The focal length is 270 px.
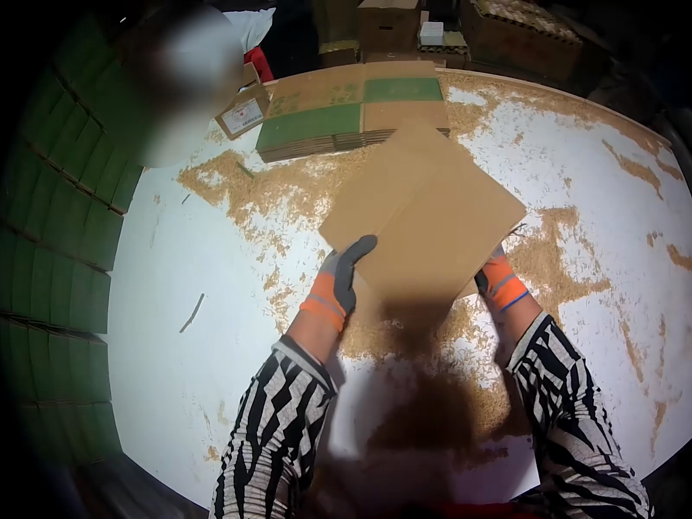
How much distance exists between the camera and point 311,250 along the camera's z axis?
51.9 centimetres

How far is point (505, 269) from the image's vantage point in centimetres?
34.4

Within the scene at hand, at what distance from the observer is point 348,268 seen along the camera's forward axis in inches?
14.57

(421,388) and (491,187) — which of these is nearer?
(491,187)

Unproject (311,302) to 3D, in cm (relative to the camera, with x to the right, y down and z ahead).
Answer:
(-4.7, 5.7, 35.4)

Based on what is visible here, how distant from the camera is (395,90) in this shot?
0.540m

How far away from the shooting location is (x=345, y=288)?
370 mm

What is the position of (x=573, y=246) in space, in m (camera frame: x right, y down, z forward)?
(0.481, -0.033, 0.415)

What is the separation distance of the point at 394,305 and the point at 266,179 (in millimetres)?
432

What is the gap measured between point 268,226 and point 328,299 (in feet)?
0.907

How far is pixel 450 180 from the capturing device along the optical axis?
343 mm

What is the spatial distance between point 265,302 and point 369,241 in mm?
252

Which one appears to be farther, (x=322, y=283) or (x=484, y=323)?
(x=484, y=323)

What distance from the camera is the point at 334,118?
1.776 feet

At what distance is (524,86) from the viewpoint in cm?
55.5

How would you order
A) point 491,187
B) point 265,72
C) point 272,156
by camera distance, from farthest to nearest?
point 265,72
point 272,156
point 491,187

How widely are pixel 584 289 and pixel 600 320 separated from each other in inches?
3.42

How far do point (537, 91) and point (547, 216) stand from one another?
0.477m

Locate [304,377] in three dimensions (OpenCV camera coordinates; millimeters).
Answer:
(-56, 143, 302)

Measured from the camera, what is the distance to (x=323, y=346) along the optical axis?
0.338m

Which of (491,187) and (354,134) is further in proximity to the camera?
(354,134)

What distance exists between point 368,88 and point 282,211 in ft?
1.186

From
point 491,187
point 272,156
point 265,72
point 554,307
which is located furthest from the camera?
point 265,72
